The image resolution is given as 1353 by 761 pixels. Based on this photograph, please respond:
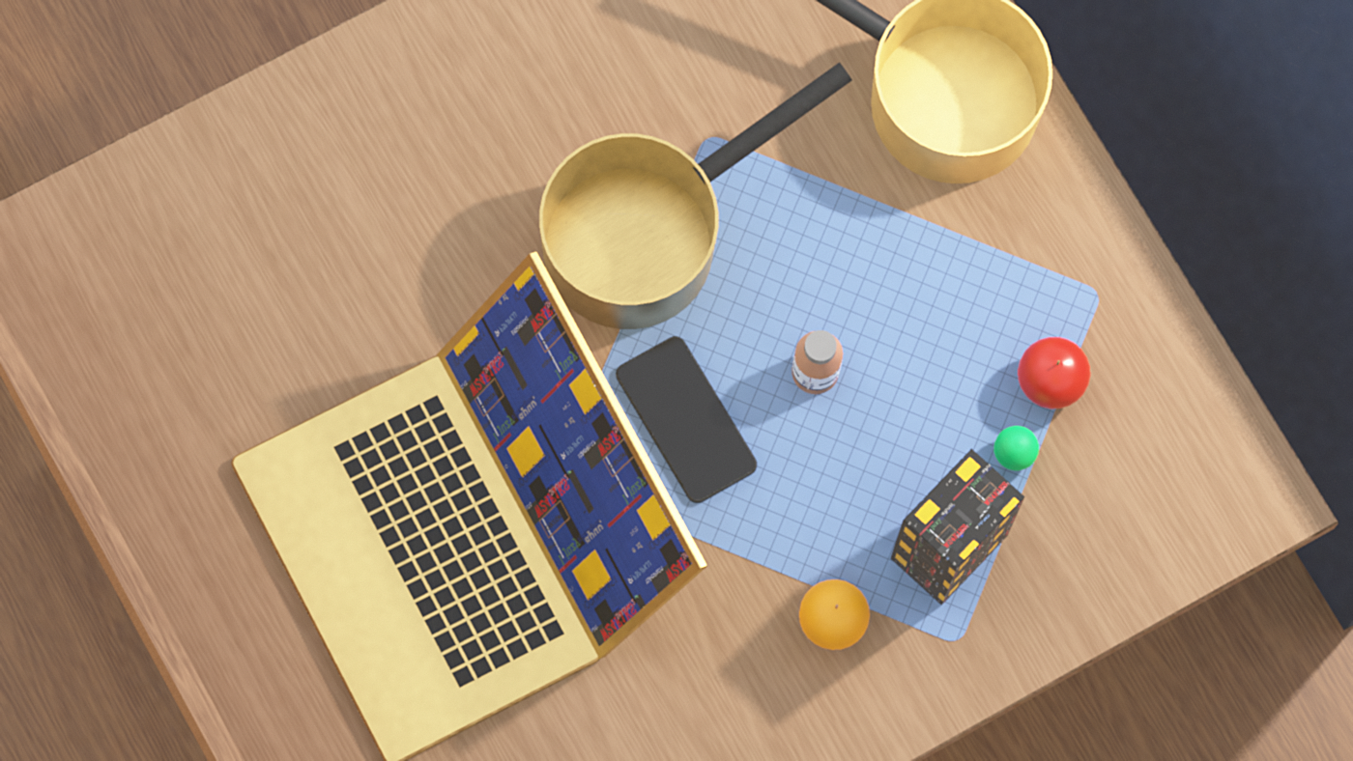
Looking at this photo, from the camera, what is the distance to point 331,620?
12.818ft

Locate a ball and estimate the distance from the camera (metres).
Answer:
(1016, 448), 3.933 metres

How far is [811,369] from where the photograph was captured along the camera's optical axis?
3918 mm

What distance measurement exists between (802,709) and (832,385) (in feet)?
1.03

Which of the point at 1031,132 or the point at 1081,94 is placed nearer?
the point at 1031,132

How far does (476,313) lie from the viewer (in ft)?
12.82

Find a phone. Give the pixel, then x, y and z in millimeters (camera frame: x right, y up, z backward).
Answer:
[686,419], at (10, -37, -3968)

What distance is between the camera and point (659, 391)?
13.040ft

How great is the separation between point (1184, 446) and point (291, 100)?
93.0 cm

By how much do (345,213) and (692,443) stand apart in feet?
1.34

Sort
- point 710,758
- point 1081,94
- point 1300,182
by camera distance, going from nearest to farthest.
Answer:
point 710,758 < point 1300,182 < point 1081,94

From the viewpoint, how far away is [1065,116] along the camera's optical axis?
406.6cm

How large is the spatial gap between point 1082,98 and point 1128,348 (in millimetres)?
838

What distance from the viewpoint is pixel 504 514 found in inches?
155.01

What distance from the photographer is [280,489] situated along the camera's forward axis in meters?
3.94

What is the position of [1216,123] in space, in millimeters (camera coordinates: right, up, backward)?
(569, 271, -4373)

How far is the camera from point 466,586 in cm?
391.7

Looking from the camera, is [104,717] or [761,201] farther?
[104,717]

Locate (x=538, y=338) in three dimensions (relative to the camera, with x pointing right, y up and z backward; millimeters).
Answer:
(-128, 39, -3843)
